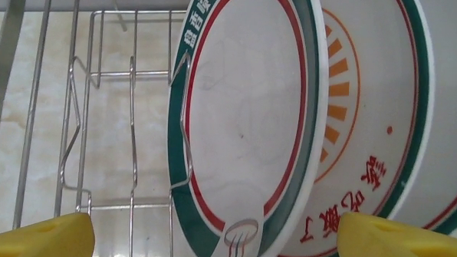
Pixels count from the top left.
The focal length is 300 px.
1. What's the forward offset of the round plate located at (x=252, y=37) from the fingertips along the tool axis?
Still 8.9 cm.
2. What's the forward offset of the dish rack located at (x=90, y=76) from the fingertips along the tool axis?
Still 20.0 cm.
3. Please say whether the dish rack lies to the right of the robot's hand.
No.
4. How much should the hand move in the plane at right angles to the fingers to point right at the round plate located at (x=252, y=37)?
Move the gripper 2.0 cm right and 4.0 cm up.
